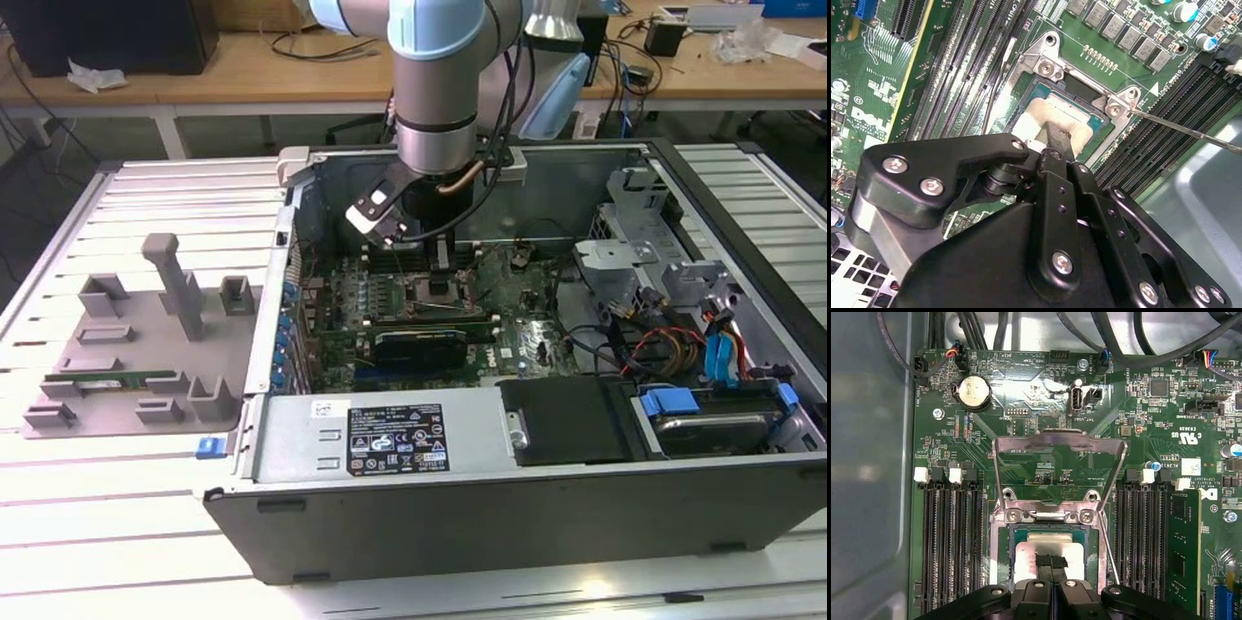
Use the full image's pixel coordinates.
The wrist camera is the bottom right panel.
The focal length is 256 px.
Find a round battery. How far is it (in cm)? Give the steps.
Location: (973, 391)
Opposite edges: (964, 377), (981, 410)
Apparent size = sqrt((981 - 964)^2 + (410 - 377)^2) = 37 px
True size ≈ 2.3 cm
Distance = focal length * true size / apparent size = 256 * 2.3 / 37 = 15.9 cm
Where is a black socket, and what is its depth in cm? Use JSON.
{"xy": [1012, 550], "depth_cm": 16.2}
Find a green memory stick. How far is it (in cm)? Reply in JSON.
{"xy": [1184, 550], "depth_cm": 14.6}
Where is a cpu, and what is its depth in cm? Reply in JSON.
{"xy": [1029, 553], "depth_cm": 15.8}
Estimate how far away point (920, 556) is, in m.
0.164
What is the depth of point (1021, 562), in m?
0.158
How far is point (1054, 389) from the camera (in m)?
0.170
